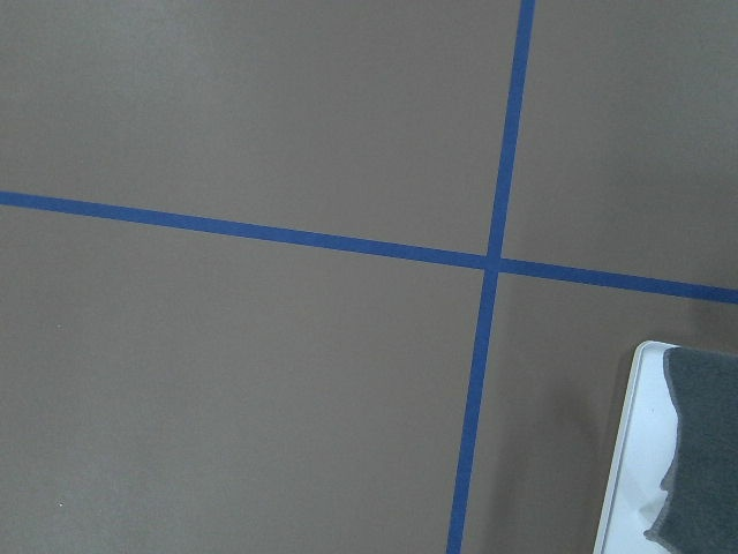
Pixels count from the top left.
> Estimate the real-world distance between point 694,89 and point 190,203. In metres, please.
Straight line: 0.363 m.
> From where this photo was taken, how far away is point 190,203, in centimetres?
About 38.7 cm.
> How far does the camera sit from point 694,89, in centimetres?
Somewhere near 37.1 cm.
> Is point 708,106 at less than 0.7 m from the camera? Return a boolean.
true
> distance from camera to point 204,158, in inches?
Roughly 15.2 in.
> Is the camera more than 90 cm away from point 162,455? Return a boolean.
false
